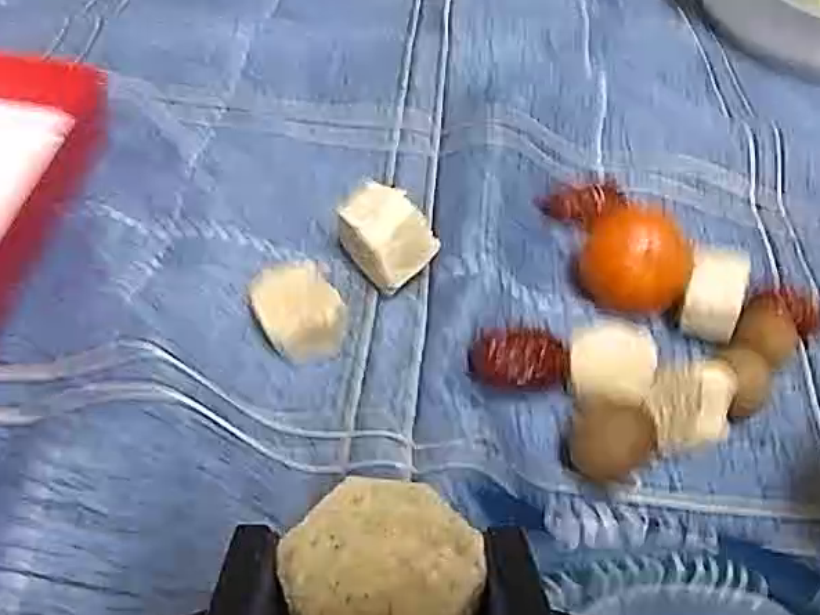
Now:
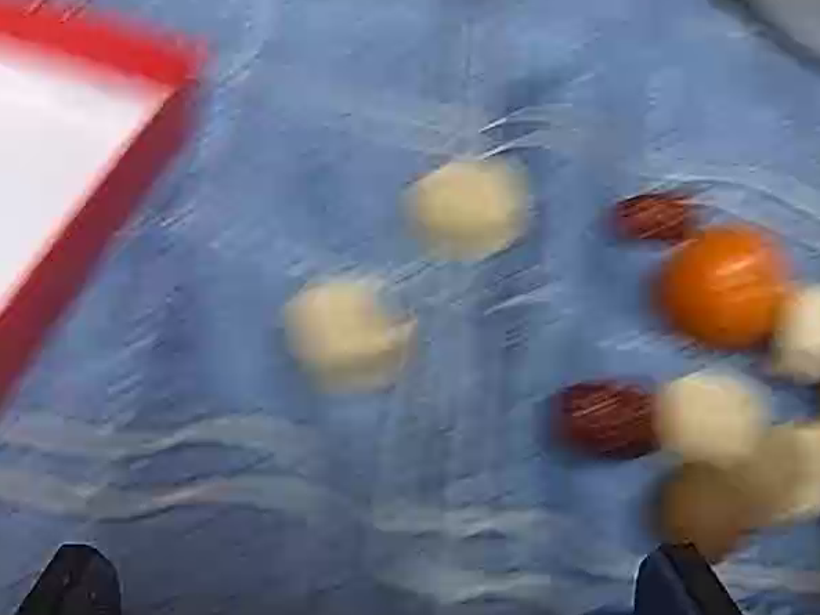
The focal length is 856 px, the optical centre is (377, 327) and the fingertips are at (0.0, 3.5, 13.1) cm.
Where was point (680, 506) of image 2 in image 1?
[588, 435]
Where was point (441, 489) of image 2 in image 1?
[379, 421]
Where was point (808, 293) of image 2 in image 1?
[717, 263]
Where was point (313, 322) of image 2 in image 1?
[274, 295]
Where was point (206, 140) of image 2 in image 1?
[193, 147]
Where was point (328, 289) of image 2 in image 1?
[288, 269]
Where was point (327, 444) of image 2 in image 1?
[285, 387]
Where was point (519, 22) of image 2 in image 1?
[479, 37]
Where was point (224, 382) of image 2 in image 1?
[203, 340]
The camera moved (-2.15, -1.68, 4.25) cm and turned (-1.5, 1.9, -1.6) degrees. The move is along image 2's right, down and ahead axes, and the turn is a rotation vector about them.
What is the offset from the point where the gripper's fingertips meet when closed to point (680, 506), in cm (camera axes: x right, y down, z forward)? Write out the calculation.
Match in image 1: (588, 435)
Lens distortion: too large to triangulate
Depth ≈ 17.5 cm
Right of the camera ≈ 6.6 cm
Down from the camera ≈ 3.9 cm
From the fingertips = (right, down, depth) − fingertips = (6.6, 3.9, 17.5) − (0.0, 3.5, 13.1) = (6.6, 0.4, 4.4) cm
If I closed now, would that point be between the fingertips? no
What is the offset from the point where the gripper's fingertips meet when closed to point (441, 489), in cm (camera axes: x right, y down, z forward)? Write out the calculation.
Match in image 1: (379, 421)
Lens distortion: small
Without the rotation = (379, 421) rotated by (1.5, -1.9, 1.6) degrees = (348, 398)
Shift in x = 348 − 441 = -93 px
Pixels from centre = 348 − 377 = -29 px
Depth = (focal length × move right − pixels from centre × move ahead) / shift = (856 × (-2.15) − (-29) × 4.25) / (-93) = (-1840.4 − (-123.25)) / (-93) = -1717.15 / (-93) = 18.5 cm
Right of the camera = (x − centre x) × depth / focal length = (441 − 377) × 18.5 / 856 = 1.4 cm
Down from the camera = (y − centre y) × depth / focal length = (489 − 327) × 18.5 / 856 = 3.5 cm
From the fingertips = (right, down, depth) − fingertips = (1.4, 3.5, 18.5) − (0.0, 3.5, 13.1) = (1.4, 0.0, 5.4) cm
If I closed now, would that point be between the fingertips? no
